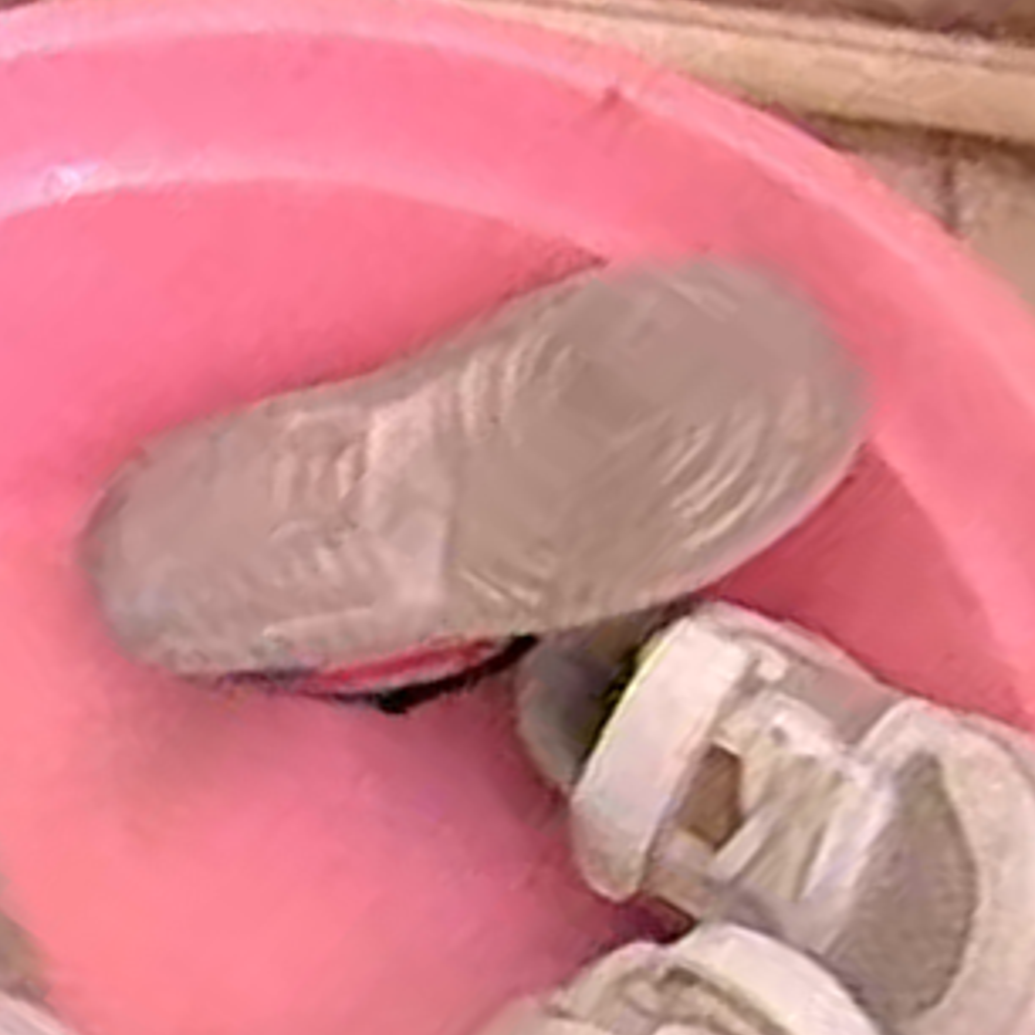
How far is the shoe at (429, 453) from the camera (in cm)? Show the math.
Edges: (111, 636), (844, 354)
Actual size across the view ≈ 18.5 cm
Size in pixels = sqrt((844 - 111)^2 + (636 - 354)^2) = 785 px
Focal length ≈ 2560 px
Depth = focal length * actual size / size in pixels = 2560 * 18.5 / 785 = 60.3 cm
